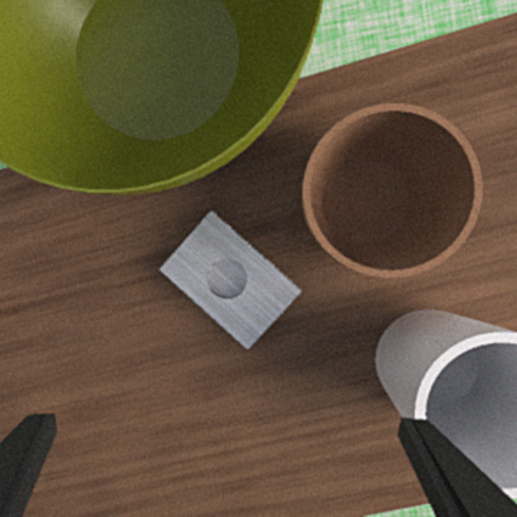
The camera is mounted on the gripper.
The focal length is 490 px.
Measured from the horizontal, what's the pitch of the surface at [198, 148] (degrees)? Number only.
51
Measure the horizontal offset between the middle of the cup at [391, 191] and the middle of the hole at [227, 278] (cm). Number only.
8
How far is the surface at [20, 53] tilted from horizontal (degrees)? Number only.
56
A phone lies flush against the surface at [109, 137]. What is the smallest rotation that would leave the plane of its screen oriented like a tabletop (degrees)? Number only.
45
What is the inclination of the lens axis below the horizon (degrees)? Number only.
88
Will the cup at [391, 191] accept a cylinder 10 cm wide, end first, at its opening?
no
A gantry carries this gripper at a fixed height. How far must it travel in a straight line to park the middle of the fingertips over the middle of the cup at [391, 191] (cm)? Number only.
9
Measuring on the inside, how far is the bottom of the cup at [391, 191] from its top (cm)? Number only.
5
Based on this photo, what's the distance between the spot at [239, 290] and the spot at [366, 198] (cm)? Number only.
8
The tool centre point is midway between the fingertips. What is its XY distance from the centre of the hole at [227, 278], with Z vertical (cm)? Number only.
3
